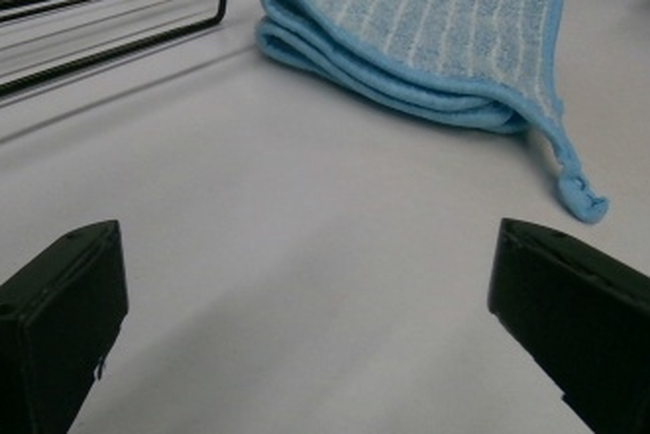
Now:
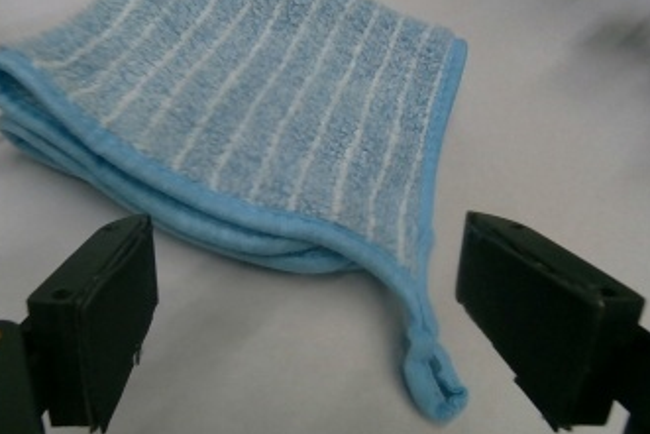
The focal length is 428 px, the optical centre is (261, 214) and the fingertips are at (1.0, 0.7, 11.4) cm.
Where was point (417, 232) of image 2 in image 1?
[550, 103]
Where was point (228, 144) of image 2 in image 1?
[413, 44]
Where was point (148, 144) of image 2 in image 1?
[365, 38]
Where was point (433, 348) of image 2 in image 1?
[577, 170]
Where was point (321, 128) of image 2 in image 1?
[471, 38]
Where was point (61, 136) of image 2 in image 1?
[311, 31]
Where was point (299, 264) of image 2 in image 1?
[474, 118]
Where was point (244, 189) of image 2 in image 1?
[432, 68]
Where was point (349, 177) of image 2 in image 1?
[498, 66]
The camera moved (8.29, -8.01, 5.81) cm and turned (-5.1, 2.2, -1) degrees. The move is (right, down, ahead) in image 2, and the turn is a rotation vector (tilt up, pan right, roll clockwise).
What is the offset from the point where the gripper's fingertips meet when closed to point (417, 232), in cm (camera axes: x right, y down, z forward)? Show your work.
Match in image 1: (550, 103)
Lens distortion: small
With the camera's turn undone = (550, 103) rotated by (5.1, -2.2, 1) degrees = (536, 70)
Parallax in y = 70 − 232 = -162 px
Pixels from centre = 70 − 214 = -144 px
Depth = (focal length × move down − pixels from centre × move ahead) / parallax = (428 × (-8.01) − (-144) × 5.81) / (-162) = (-3428.28 − (-836.64)) / (-162) = -2591.64 / (-162) = 16.0 cm
Right of the camera = (x − centre x) × depth / focal length = (417 − 261) × 16.0 / 428 = 5.8 cm
Down from the camera = (y − centre y) × depth / focal length = (232 − 214) × 16.0 / 428 = 0.7 cm
Offset = (right, down, depth) − fingertips = (5.8, 0.7, 16.0) − (1.0, 0.7, 11.4) = (4.8, 0.0, 4.6) cm
Would closing now pinch that exact spot? no
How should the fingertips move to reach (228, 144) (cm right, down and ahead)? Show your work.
Match in image 1: (413, 44)
Lens distortion: small
With the camera's turn undone = (413, 44) rotated by (5.1, -2.2, 1) degrees = (404, 3)
Parallax in x = 404 − 228 = 176 px
Pixels from centre = 404 − 261 = 143 px
Depth = (focal length × move right − pixels from centre × move ahead) / parallax = (428 × 8.29 − 143 × 5.81) / 176 = (3548.12 − 830.83) / 176 = 2717.29 / 176 = 15.4 cm
Right of the camera = (x − centre x) × depth / focal length = (228 − 261) × 15.4 / 428 = -1.2 cm
Down from the camera = (y − centre y) × depth / focal length = (144 − 214) × 15.4 / 428 = -2.5 cm
Offset = (right, down, depth) − fingertips = (-1.2, -2.5, 15.4) − (1.0, 0.7, 11.4) = (-2.2, -3.2, 4.0) cm
Would closing now pinch that exact spot? no
